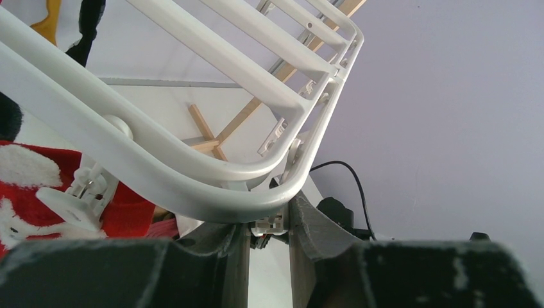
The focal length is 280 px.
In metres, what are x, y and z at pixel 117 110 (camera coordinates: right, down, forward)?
(-0.070, -0.020, 0.123)

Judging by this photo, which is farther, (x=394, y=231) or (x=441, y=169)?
(x=394, y=231)

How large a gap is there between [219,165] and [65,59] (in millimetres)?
84

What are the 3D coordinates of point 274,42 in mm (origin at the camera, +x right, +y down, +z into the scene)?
(1, -100, 245)

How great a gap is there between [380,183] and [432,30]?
46.6 cm

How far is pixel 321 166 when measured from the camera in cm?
100.7

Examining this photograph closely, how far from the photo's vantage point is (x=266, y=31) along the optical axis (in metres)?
0.24

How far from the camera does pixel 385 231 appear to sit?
35.92 inches

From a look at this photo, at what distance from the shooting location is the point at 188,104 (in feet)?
2.63

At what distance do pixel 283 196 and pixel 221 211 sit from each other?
2.8cm

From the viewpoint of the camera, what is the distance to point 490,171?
0.71m

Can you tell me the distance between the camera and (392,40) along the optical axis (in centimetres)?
80.2

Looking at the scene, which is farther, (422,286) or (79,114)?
(79,114)

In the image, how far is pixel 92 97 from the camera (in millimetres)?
122

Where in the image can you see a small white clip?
[277, 224]

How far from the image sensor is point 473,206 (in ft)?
2.45

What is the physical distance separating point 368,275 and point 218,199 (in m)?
0.09

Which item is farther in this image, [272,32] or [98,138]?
[272,32]
